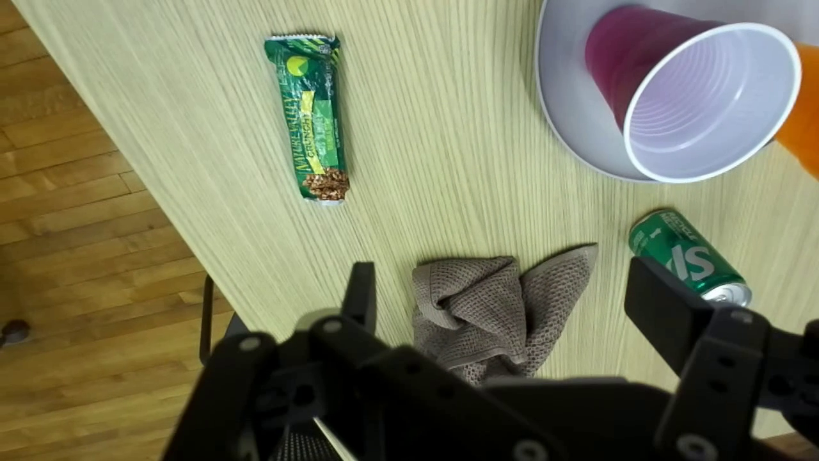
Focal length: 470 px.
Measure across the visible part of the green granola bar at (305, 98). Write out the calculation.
Real size ≈ 12.7 cm
Opposite edges: (301, 35), (312, 199)
Apparent size = √((312 - 301)² + (199 - 35)²) = 164 px
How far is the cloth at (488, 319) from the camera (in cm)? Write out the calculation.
Real size ≈ 16.0 cm
Opposite edges: (413, 327), (571, 311)
Apparent size = √((571 - 413)² + (327 - 311)²) = 159 px
Distance = focal length · real size / apparent size = 470 · 16.0 / 159 = 47.3 cm
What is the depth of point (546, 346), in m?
0.457
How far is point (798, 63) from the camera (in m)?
0.241
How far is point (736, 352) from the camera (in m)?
0.092
